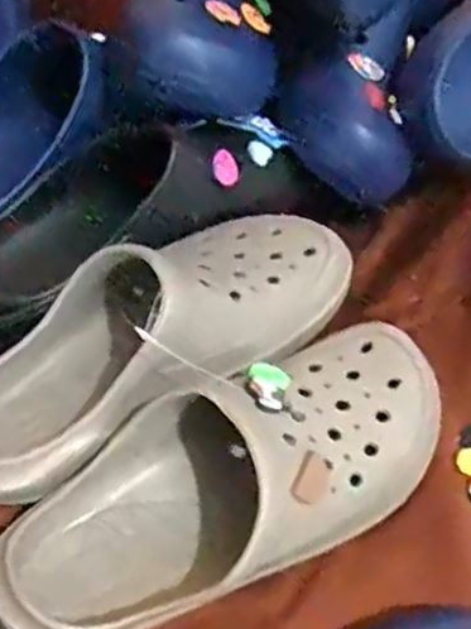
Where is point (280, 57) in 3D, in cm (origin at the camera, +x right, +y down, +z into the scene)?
(3.1, -18.5, 58.3)

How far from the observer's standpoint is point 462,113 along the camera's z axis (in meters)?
0.590

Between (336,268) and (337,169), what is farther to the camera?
(337,169)

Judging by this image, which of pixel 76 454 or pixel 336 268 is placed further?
pixel 336 268

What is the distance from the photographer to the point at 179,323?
0.427 m

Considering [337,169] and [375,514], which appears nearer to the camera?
[375,514]

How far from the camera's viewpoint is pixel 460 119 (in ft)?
1.938

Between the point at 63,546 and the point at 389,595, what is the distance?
0.196 m

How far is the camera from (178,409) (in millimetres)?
441

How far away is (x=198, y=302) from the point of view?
0.443 m

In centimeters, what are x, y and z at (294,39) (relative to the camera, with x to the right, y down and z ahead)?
(4.1, -19.7, 58.2)

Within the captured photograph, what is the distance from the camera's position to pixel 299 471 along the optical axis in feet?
1.301

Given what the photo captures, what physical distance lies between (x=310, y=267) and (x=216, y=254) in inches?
2.43

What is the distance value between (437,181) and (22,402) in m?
0.347

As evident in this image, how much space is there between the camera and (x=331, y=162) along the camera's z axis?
596mm

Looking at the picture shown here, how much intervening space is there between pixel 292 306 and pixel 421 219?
0.163 meters

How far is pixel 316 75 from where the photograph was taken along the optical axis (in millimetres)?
584

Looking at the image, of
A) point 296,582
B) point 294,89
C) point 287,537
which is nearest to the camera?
point 287,537

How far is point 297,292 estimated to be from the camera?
0.497 metres

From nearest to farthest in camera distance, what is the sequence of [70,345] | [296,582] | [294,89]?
[296,582], [70,345], [294,89]

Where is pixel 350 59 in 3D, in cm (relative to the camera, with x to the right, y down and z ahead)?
(8.0, -17.8, 57.2)

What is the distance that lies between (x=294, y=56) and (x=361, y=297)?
0.184 meters

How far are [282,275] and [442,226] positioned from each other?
16.7 centimetres
